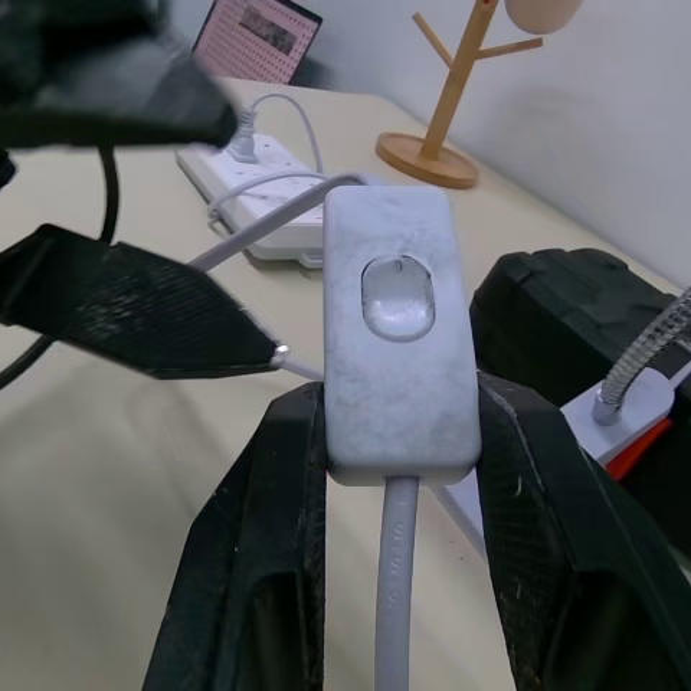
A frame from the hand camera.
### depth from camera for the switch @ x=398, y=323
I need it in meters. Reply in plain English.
The range from the camera to the switch @ x=398, y=323 is 0.093 m.

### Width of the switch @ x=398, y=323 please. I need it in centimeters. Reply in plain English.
The true width of the switch @ x=398, y=323 is 1.2 cm.

